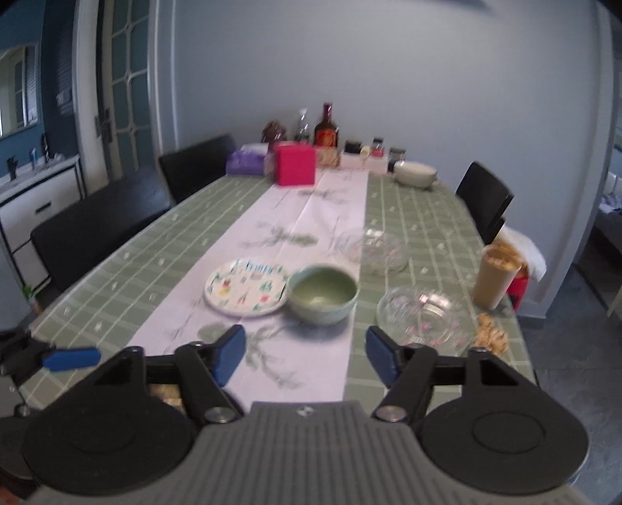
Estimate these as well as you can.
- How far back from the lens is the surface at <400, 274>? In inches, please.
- 19.6 in
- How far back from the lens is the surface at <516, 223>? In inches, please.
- 42.8 in
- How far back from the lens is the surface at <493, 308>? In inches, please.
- 16.4 in
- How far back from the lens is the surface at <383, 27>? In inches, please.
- 32.4 in
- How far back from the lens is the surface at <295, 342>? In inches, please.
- 14.4 in
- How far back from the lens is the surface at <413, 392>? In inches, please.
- 2.6 in
